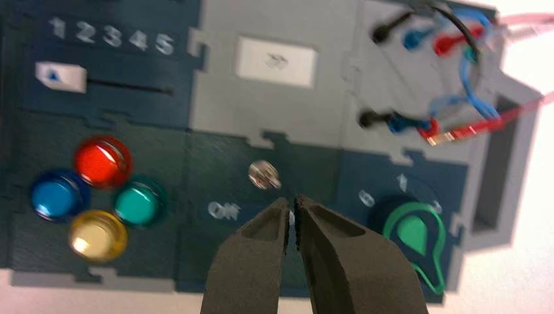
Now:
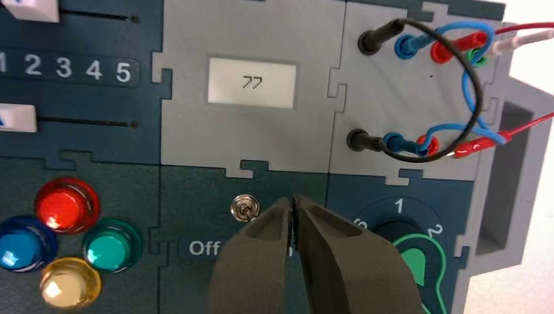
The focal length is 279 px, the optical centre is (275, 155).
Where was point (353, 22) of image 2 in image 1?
[367, 15]
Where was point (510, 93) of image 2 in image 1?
[501, 87]
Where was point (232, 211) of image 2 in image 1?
[251, 177]
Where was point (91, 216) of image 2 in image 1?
[123, 173]
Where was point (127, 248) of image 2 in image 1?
[154, 205]
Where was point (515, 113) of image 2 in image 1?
[504, 105]
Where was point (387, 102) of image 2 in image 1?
[394, 87]
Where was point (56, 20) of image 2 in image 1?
out of view
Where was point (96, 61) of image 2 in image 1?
[139, 32]
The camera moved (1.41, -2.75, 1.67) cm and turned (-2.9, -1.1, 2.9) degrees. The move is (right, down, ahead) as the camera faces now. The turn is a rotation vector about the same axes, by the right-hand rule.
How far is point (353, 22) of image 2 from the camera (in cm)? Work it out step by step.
In image 1: (367, 15)
Lens distortion: small
Corrected for the turn = (367, 15) rotated by (2.9, 1.1, -2.9) degrees = (368, -9)
Disparity in y = -9 - 22 = -31 px
Pixels from centre = -9 - 155 = -164 px
Depth = (focal length × move down - pixels from centre × move ahead) / disparity = (279 × (-2.75) - (-164) × 1.67) / (-31) = (-767.25 - (-273.88)) / (-31) = -493.37 / (-31) = 15.9 cm
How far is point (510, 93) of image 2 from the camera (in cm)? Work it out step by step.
In image 1: (501, 87)
Lens distortion: small
Corrected for the turn = (501, 87) rotated by (2.9, 1.1, -2.9) degrees = (509, 59)
Disparity in y = 59 - 93 = -34 px
Pixels from centre = 59 - 155 = -96 px
Depth = (focal length × move down - pixels from centre × move ahead) / disparity = (279 × (-2.75) - (-96) × 1.67) / (-34) = (-767.25 - (-160.32)) / (-34) = -606.93 / (-34) = 17.9 cm
